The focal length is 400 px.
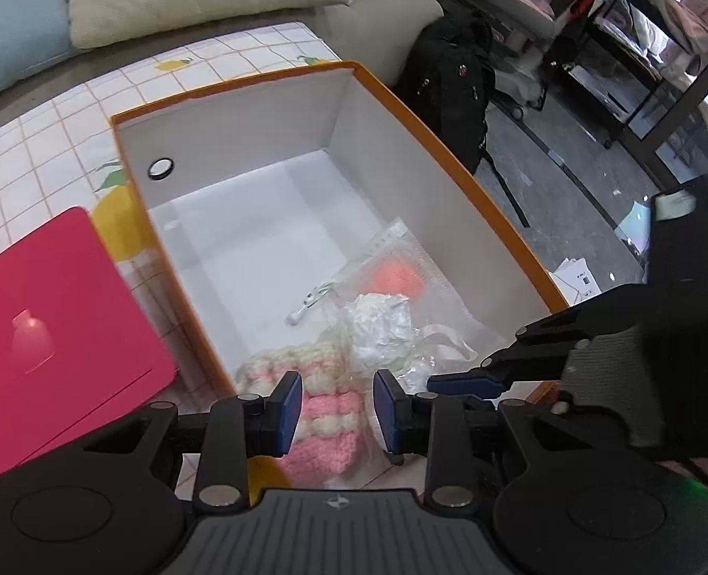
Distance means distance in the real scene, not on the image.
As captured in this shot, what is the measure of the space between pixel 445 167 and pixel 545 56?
137.6cm

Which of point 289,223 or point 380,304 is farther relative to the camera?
point 289,223

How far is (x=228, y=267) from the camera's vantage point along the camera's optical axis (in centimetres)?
31.2

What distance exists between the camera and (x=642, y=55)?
1107 millimetres

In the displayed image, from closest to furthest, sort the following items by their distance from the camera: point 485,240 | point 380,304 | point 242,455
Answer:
point 242,455
point 380,304
point 485,240

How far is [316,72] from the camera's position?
291 mm

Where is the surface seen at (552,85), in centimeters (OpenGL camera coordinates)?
(96.0, 96.3, -154.8)

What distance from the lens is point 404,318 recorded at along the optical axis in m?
0.25

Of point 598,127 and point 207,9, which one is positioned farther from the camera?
point 598,127

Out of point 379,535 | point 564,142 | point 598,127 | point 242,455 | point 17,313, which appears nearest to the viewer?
point 379,535

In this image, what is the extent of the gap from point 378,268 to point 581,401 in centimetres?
19.3

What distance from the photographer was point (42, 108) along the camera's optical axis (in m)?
0.33

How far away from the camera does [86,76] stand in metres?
0.39

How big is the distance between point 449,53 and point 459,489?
883mm

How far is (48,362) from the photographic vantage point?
139mm

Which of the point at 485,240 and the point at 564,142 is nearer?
the point at 485,240

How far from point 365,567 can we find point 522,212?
1159mm

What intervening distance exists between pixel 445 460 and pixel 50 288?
0.19 meters

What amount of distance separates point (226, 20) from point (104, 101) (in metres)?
0.24

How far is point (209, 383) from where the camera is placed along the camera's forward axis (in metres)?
0.27

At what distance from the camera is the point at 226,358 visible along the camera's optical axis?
0.28 m

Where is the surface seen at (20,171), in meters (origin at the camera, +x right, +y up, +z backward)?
(-0.343, 0.121, -0.288)

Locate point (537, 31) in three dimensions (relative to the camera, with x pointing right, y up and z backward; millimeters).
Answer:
(643, 878, -1050)
